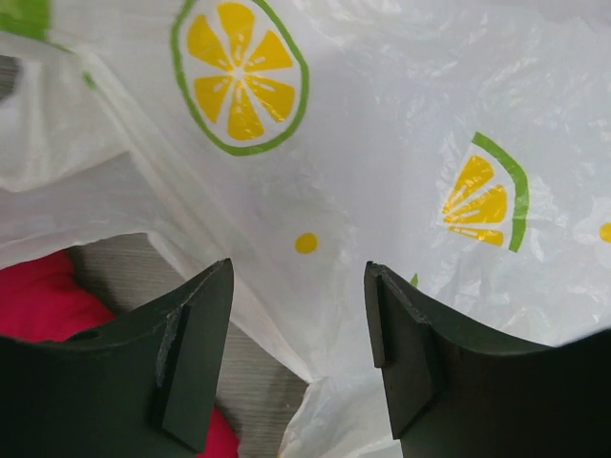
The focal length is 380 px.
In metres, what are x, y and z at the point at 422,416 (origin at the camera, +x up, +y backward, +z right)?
(-0.043, -0.084, 0.026)

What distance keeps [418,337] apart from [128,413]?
0.061 m

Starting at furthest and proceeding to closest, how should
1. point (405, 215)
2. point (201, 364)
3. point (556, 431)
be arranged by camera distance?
1. point (405, 215)
2. point (201, 364)
3. point (556, 431)

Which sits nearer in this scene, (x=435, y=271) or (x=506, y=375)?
(x=506, y=375)

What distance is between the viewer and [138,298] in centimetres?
23.7

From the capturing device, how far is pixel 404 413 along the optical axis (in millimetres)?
99

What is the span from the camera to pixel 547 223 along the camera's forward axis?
0.221 meters

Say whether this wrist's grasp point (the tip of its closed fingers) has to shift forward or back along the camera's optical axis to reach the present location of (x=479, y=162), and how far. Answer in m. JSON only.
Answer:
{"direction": "forward", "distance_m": 0.065}

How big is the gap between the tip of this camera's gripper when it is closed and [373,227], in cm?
7.4

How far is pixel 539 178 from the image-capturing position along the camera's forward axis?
0.716 feet

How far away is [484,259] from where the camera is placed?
8.60 inches

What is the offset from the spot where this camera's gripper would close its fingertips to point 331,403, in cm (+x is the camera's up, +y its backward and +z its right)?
(-8.3, -6.5, 1.7)

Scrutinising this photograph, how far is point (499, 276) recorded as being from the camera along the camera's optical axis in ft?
0.722

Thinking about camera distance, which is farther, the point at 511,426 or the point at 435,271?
the point at 435,271

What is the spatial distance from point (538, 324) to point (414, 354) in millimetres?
179

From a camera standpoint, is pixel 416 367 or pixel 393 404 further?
pixel 393 404

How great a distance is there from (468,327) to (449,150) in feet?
0.496

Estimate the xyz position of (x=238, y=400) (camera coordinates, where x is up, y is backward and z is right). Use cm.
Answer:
(-11.4, -24.7, -4.6)

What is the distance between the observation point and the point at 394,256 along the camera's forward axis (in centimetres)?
21.2

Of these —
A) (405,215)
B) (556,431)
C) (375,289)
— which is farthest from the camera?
(405,215)

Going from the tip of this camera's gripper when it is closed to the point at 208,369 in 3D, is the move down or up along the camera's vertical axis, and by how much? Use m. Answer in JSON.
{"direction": "down", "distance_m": 0.025}

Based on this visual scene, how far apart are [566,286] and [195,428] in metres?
0.227

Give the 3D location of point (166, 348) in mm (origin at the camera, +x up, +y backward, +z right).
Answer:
(-26, -81, -31)

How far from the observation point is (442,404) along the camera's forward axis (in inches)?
2.84

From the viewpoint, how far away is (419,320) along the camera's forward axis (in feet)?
0.288

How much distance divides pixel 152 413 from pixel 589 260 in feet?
0.830
